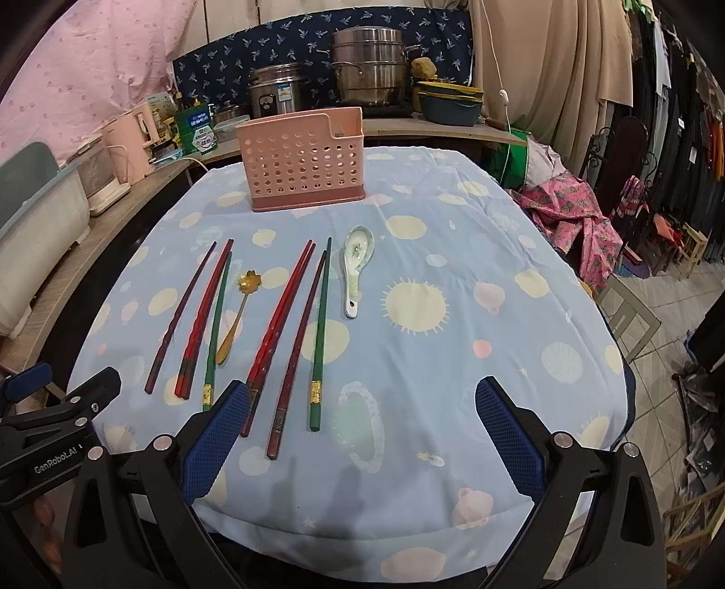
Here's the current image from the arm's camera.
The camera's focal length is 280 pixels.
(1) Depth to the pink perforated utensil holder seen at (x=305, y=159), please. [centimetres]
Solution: It's 36 centimetres away.
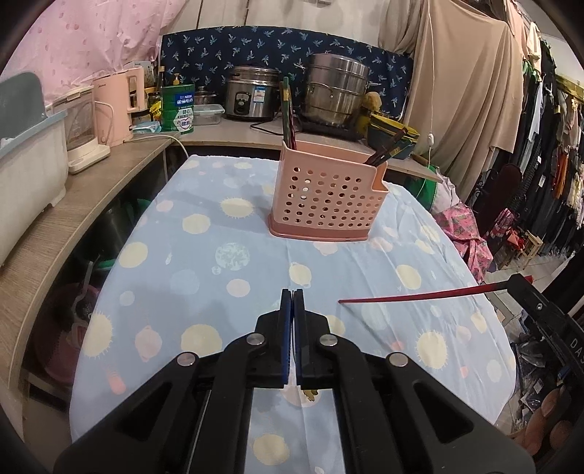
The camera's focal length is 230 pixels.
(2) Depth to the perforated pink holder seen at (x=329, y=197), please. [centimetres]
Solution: It's 33 centimetres away.
